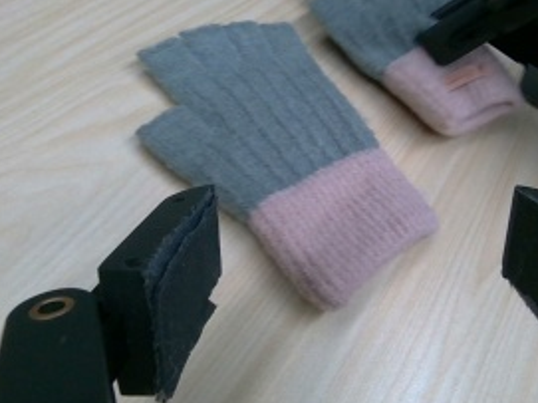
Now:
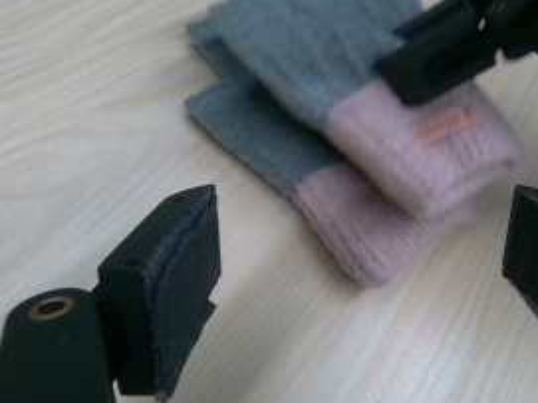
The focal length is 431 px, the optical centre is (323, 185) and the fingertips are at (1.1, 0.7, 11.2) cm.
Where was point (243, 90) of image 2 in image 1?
[197, 115]
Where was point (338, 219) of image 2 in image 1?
[292, 243]
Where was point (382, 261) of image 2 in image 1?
[336, 284]
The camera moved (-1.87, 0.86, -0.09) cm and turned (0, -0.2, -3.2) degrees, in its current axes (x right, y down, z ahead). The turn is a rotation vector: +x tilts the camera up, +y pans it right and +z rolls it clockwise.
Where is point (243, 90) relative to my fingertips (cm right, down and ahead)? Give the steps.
Same point in image 1: (197, 115)
Lens distortion: small
With the camera's turn undone = (197, 115) rotated by (0, 0.2, 3.2) degrees = (203, 108)
Parallax in x = 203 - 243 = -40 px
Pixels from centre = 203 - 323 = -120 px
Depth = (focal length × move right - pixels from centre × move ahead) / parallax = (431 × (-1.87) - (-120) × (-0.09)) / (-40) = (-805.97 - 10.8) / (-40) = -816.77 / (-40) = 20.4 cm
Right of the camera = (x - centre x) × depth / focal length = (243 - 323) × 20.4 / 431 = -3.8 cm
Down from the camera = (y - centre y) × depth / focal length = (90 - 185) × 20.4 / 431 = -4.5 cm
From the fingertips = (right, down, depth) - fingertips = (-3.8, -4.5, 20.4) - (1.1, 0.7, 11.2) = (-4.9, -5.2, 9.2) cm
Between the fingers? no
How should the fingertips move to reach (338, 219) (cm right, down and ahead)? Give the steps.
Same point in image 1: (292, 243)
Lens distortion: small
With the camera's turn undone = (292, 243) rotated by (0, 0.2, 3.2) degrees = (290, 241)
Parallax in x = 290 - 338 = -48 px
Pixels from centre = 290 - 323 = -33 px
Depth = (focal length × move right - pixels from centre × move ahead) / parallax = (431 × (-1.87) - (-33) × (-0.09)) / (-48) = (-805.97 - 2.97) / (-48) = -808.94 / (-48) = 16.9 cm
Right of the camera = (x - centre x) × depth / focal length = (338 - 323) × 16.9 / 431 = 0.6 cm
Down from the camera = (y - centre y) × depth / focal length = (219 - 185) × 16.9 / 431 = 1.3 cm
From the fingertips = (right, down, depth) - fingertips = (0.6, 1.3, 16.9) - (1.1, 0.7, 11.2) = (-0.5, 0.6, 5.7) cm
Between the fingers? no
